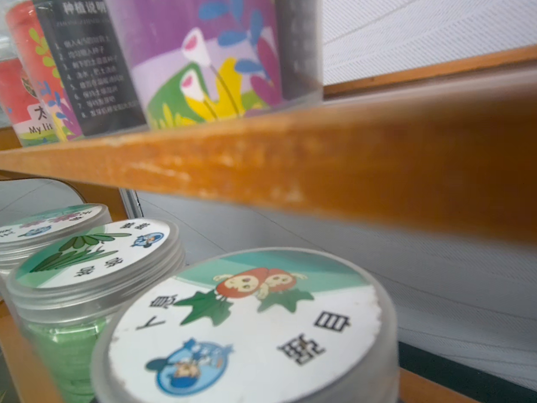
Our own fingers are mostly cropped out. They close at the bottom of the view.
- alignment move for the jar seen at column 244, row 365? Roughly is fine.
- right by 0 centimetres / up by 3 centimetres
